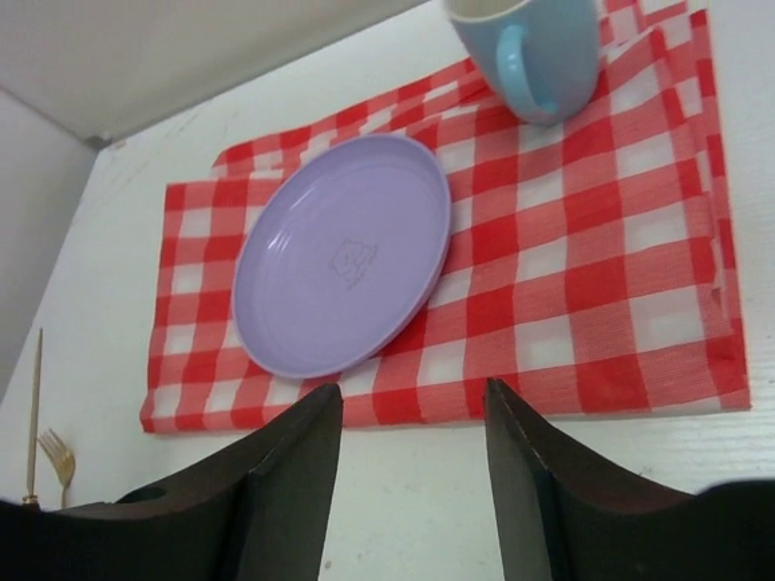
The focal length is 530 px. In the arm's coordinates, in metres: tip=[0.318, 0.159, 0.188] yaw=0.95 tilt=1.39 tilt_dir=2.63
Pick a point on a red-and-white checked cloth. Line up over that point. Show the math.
Red-and-white checked cloth: pixel (586, 288)
Where the gripper would land: (576, 488)
Gap right in the image ≈ 0.028 m
Gap up in the image ≈ 0.096 m
Image right, in the arm's axes = (cos(yaw), sin(yaw)) = (cos(0.95), sin(0.95)) = (0.582, 0.813)
Image up, in the arm's axes = (-sin(yaw), cos(yaw)) = (-0.813, 0.582)
Move = gap right × image right + gap up × image up = 0.028 × (0.582, 0.813) + 0.096 × (-0.813, 0.582) = (-0.062, 0.079) m
Goal = tip + move = (0.318, 0.159) + (-0.062, 0.079) = (0.256, 0.238) m
Distance to move = √((-0.062)² + 0.079²) = 0.100 m
Already lined up (within 0.02 m)? 0.100 ≥ 0.02, so no
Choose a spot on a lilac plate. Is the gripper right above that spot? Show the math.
Lilac plate: pixel (343, 253)
Where the gripper would land: (576, 488)
Gap right in the image ≈ -0.150 m
Gap up in the image ≈ 0.188 m
Image right, in the arm's axes = (cos(yaw), sin(yaw)) = (cos(0.95), sin(0.95)) = (0.582, 0.813)
Image up, in the arm's axes = (-sin(yaw), cos(yaw)) = (-0.813, 0.582)
Move = gap right × image right + gap up × image up = -0.150 × (0.582, 0.813) + 0.188 × (-0.813, 0.582) = (-0.240, -0.013) m
Goal = tip + move = (0.318, 0.159) + (-0.240, -0.013) = (0.078, 0.146) m
Distance to move = √((-0.240)² + (-0.013)²) = 0.240 m
Lined up (within 0.02 m)? 0.240 ≥ 0.02, so no
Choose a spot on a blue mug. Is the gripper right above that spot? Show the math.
Blue mug: pixel (533, 47)
Where the gripper would land: (576, 488)
Gap right in the image ≈ 0.033 m, ignoring height (the point only appears left of the landing spot because of the viewpoint)
Gap up in the image ≈ 0.219 m
Image right, in the arm's axes = (cos(yaw), sin(yaw)) = (cos(0.95), sin(0.95)) = (0.582, 0.813)
Image up, in the arm's axes = (-sin(yaw), cos(yaw)) = (-0.813, 0.582)
Move = gap right × image right + gap up × image up = 0.033 × (0.582, 0.813) + 0.219 × (-0.813, 0.582) = (-0.159, 0.154) m
Goal = tip + move = (0.318, 0.159) + (-0.159, 0.154) = (0.159, 0.313) m
Distance to move = √((-0.159)² + 0.154²) = 0.221 m
Lined up (within 0.02 m)? 0.221 ≥ 0.02, so no
